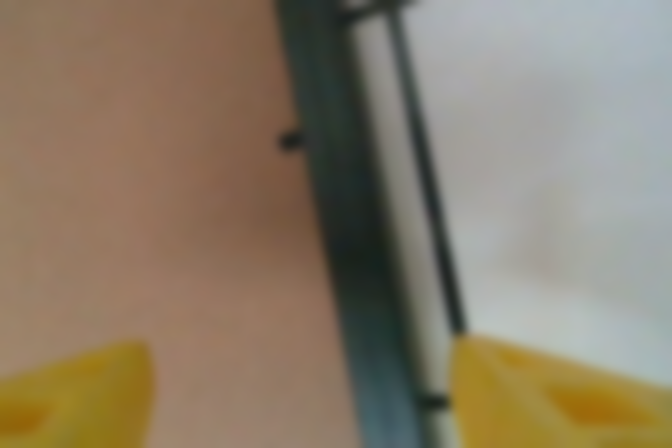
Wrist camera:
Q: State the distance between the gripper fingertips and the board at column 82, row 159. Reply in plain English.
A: Estimated at 0.103 m.
